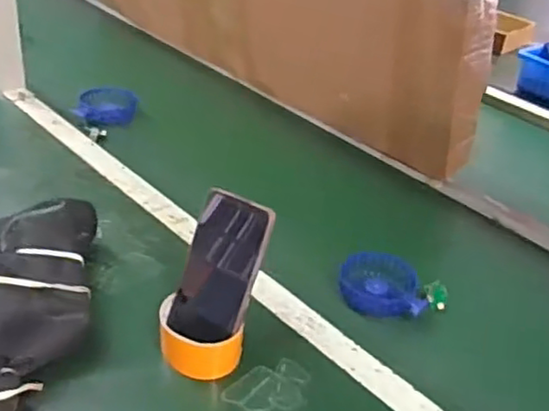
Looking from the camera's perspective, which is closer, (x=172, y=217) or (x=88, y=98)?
(x=172, y=217)

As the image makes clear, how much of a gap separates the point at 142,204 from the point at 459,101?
1.440 ft

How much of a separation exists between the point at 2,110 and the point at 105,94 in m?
0.162

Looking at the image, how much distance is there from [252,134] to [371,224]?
1.044 ft

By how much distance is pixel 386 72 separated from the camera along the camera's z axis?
0.934 metres

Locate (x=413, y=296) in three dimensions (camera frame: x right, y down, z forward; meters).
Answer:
(0.157, 0.103, 0.740)

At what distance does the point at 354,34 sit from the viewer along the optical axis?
0.956 meters

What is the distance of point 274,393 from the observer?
62.6 cm

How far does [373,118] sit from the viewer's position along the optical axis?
1023mm

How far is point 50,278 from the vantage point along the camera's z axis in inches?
25.83

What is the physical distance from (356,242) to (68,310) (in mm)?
755

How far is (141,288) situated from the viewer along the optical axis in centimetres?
72.0

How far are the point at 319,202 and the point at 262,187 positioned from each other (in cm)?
12.7

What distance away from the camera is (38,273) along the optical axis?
65.1cm

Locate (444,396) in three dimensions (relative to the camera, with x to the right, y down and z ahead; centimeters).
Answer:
(30.2, 34.0, 116.3)

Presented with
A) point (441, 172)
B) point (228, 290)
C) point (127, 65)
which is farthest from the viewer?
point (127, 65)

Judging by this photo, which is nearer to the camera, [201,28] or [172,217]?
[172,217]

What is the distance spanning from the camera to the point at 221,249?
0.640 m

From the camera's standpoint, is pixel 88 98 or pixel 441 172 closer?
pixel 441 172

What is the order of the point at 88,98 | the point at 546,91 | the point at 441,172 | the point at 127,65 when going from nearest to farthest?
the point at 441,172
the point at 88,98
the point at 546,91
the point at 127,65

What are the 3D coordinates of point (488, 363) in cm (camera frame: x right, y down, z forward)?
(36.1, 26.8, 110.7)

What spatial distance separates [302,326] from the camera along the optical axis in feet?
2.276

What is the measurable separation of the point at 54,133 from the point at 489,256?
0.711 m
